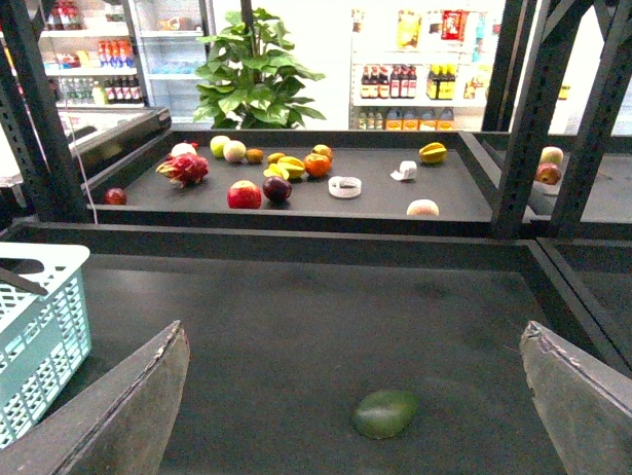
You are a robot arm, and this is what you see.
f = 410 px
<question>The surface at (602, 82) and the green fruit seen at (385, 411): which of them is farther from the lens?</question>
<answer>surface at (602, 82)</answer>
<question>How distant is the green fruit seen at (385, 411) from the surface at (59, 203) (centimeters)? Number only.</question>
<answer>93.4</answer>
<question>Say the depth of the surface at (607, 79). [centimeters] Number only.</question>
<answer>72.3</answer>
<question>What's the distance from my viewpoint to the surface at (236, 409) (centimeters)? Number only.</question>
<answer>58.4</answer>
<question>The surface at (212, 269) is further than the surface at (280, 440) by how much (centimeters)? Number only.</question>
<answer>35.7</answer>
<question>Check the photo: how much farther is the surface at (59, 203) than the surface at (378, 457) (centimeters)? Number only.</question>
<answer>49.8</answer>
